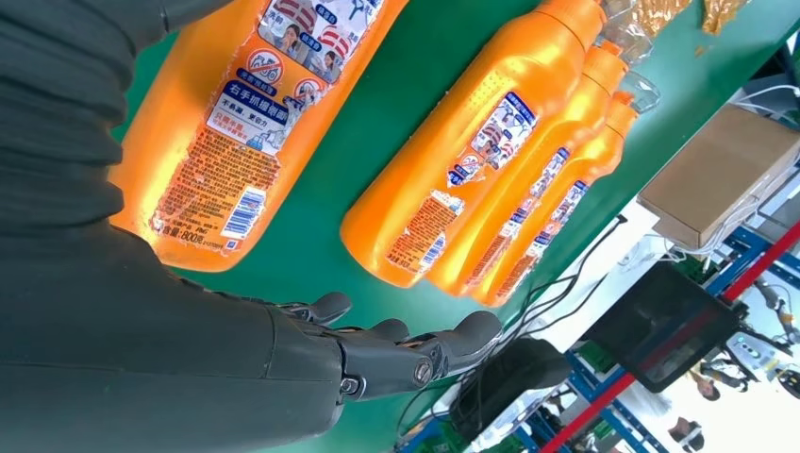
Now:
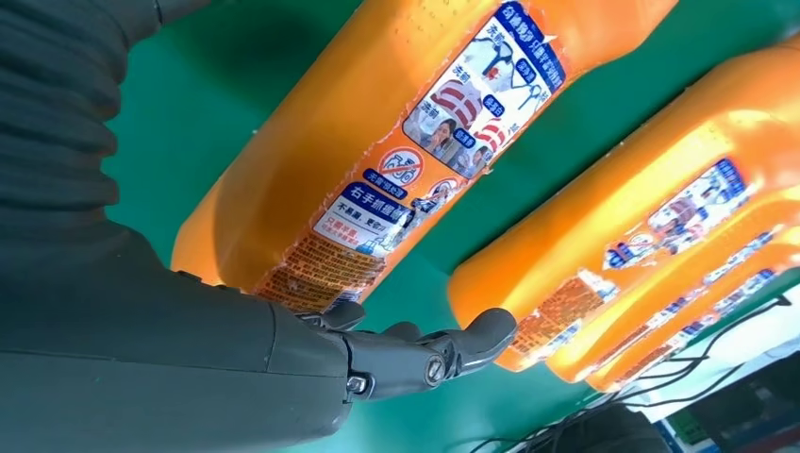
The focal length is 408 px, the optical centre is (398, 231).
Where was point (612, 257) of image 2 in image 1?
[452, 176]
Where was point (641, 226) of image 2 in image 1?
[467, 148]
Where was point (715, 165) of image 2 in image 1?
[505, 97]
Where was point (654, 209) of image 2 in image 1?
[473, 135]
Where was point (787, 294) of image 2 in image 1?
[622, 213]
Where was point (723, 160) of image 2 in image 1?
[509, 93]
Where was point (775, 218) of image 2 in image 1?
[564, 136]
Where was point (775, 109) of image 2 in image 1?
[532, 53]
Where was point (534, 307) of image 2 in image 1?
[404, 226]
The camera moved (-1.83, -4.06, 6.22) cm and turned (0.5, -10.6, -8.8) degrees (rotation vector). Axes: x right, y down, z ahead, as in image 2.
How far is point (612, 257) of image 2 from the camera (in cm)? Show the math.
Same point in image 1: (452, 176)
Lens distortion: small
With the camera's turn undone = (452, 176) rotated by (-0.5, 10.6, 8.8) degrees = (539, 192)
Parallax in x = 539 − 612 = -73 px
Pixels from centre = 539 − 398 = 141 px
Depth = (focal length × move right − pixels from centre × move ahead) ÷ parallax = (408 × (-1.83) − 141 × 6.22) ÷ (-73) = (-746.64 − 877.02) ÷ (-73) = -1623.66 ÷ (-73) = 22.2 cm
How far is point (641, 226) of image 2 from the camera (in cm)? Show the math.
Same point in image 1: (467, 148)
Lens distortion: small
With the camera's turn undone = (467, 148) rotated by (-0.5, 10.6, 8.8) degrees = (560, 165)
Parallax in x = 560 − 641 = -81 px
Pixels from centre = 560 − 398 = 162 px
Depth = (focal length × move right − pixels from centre × move ahead) ÷ parallax = (408 × (-1.83) − 162 × 6.22) ÷ (-81) = (-746.64 − 1007.64) ÷ (-81) = -1754.28 ÷ (-81) = 21.7 cm
